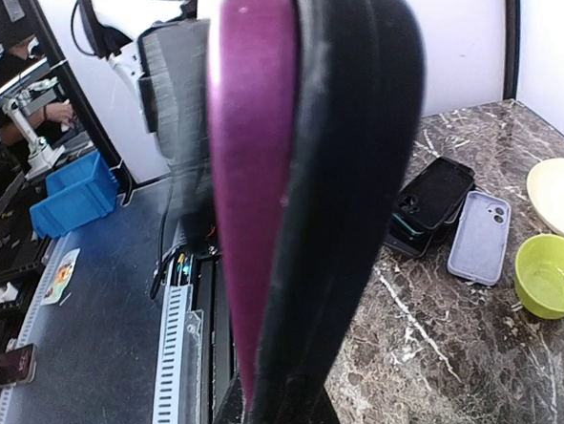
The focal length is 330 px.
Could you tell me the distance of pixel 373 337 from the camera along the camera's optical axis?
36.0cm

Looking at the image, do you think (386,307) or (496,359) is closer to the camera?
(496,359)

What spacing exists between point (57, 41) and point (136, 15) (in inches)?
17.15

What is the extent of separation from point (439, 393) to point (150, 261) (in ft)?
1.635

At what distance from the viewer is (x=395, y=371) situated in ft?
1.057

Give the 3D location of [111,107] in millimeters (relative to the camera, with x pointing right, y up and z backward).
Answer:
(-377, 232, -632)

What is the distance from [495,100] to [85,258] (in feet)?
3.538

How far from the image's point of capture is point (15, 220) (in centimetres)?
267.3

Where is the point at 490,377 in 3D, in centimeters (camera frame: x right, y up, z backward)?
(23.1, -18.1, -27.8)

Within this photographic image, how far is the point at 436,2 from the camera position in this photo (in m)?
0.553

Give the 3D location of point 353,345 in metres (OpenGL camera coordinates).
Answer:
(0.085, -0.157, -0.360)

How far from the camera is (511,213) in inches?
16.76

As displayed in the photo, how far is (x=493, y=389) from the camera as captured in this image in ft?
0.879

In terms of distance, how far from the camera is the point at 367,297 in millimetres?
401

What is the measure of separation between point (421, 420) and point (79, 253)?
704 mm

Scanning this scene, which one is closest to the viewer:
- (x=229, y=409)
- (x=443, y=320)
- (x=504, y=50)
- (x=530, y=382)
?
(x=229, y=409)

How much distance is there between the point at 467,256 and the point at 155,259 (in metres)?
0.505

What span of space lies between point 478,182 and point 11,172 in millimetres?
4300

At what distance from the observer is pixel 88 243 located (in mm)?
648

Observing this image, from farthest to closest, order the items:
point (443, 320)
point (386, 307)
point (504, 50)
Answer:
1. point (504, 50)
2. point (386, 307)
3. point (443, 320)

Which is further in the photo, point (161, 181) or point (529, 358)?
point (161, 181)

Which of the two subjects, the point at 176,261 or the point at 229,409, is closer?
the point at 229,409

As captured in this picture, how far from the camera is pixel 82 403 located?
0.363 meters
